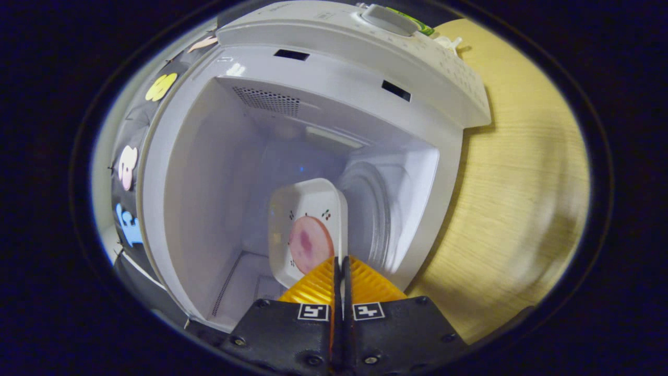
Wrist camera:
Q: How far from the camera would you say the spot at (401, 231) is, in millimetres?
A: That's 129 mm.
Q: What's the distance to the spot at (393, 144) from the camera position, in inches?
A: The spot at (393, 144) sits about 5.4 in away.
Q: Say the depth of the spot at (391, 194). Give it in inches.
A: It's roughly 6.1 in from the lens.
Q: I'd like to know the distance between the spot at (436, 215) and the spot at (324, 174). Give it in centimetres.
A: It's about 24.9 cm.
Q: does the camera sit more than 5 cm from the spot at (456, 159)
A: yes
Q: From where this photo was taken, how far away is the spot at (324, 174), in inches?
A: The depth is 13.1 in.
